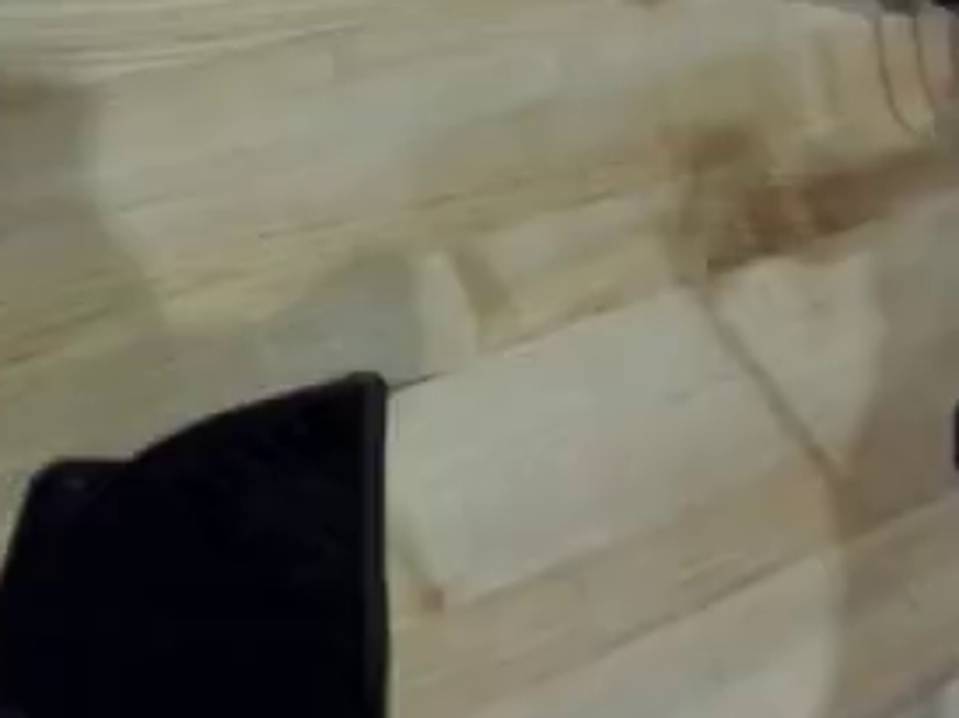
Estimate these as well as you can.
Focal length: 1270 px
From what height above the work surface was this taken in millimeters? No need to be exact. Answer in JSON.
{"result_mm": 450}
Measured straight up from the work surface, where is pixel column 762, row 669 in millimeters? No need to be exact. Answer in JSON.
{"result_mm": 0}
